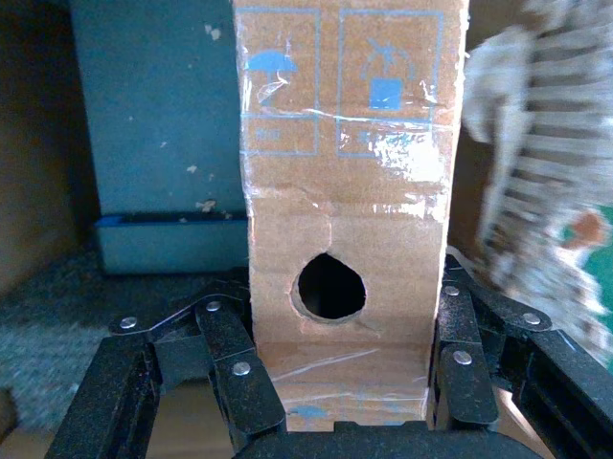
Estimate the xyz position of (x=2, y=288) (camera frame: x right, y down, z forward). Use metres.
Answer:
(-0.209, 0.041, 0.298)

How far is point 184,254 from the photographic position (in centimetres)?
33.0

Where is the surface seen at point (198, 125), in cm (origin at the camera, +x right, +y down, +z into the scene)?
(-7.7, -7.5, 30.7)

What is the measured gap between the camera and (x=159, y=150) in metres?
0.31

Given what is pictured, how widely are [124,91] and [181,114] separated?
0.04 meters

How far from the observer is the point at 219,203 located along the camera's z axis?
327 mm

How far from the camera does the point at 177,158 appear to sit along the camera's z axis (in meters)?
0.31

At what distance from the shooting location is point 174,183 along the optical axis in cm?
32.0

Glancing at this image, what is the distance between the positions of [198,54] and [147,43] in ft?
0.11

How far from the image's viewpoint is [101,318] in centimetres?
27.9

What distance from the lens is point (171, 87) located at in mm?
298

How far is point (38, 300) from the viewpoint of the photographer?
296 mm

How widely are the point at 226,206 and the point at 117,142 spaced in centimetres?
8.9

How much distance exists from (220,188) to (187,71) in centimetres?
8.6

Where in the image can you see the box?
(344, 172)
